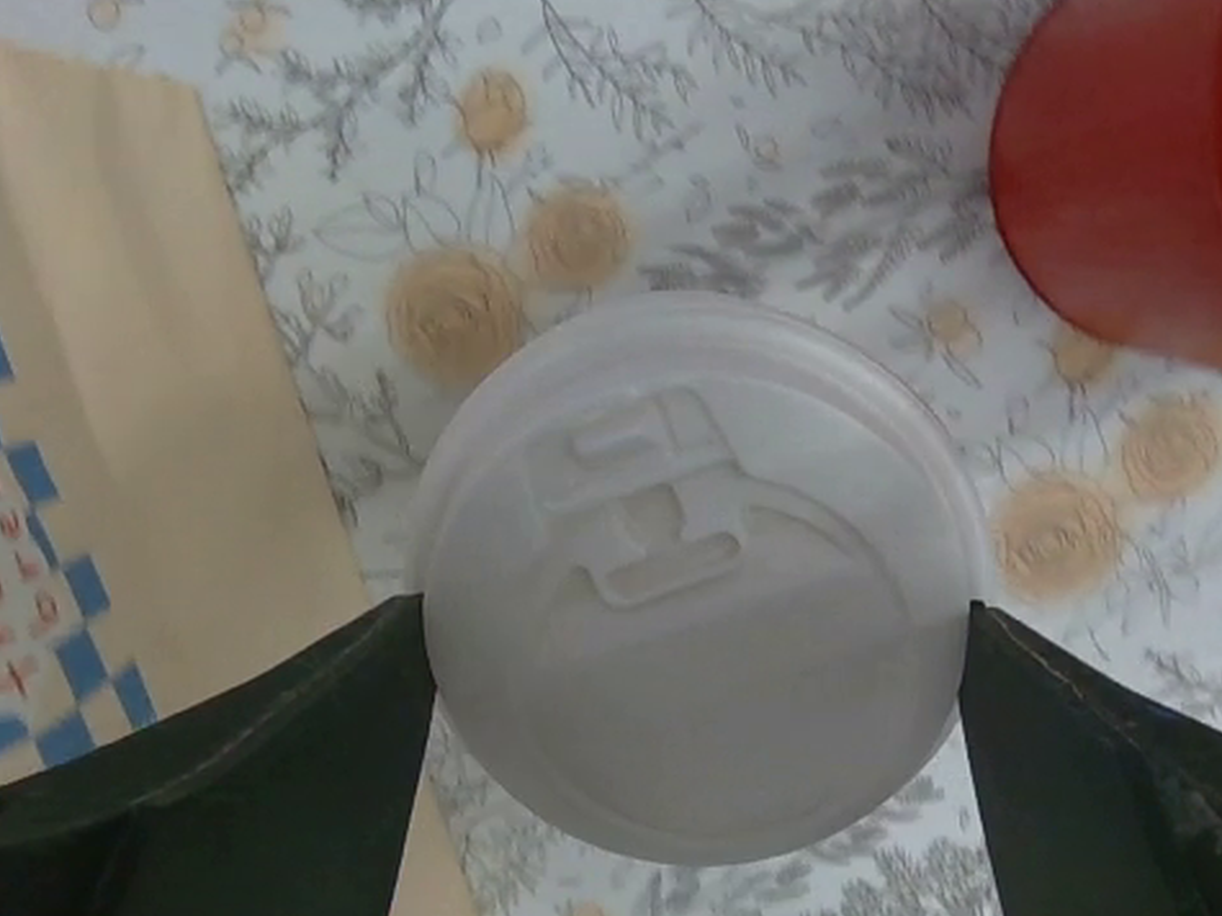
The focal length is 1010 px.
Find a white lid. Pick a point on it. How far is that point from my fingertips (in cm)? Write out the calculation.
Where the fingertips would meet: at (698, 628), depth ≈ 14.9 cm
White lid: at (703, 554), depth ≈ 13.9 cm
Forward = object depth - fingertip depth = 13.9 - 14.9 = -1.0 cm
Right of the fingertips ≈ 0.1 cm
Down from the fingertips ≈ -1.1 cm
Total distance = sqrt(forward^2 + right^2 + down^2) = sqrt((-1.0)^2 + 0.1^2 + (-1.1)^2) = 1.5 cm
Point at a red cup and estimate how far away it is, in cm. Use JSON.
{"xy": [1158, 194], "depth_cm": 16.6}
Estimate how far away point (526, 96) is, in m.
0.268
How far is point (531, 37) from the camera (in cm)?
26.4
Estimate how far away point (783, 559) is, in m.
0.139
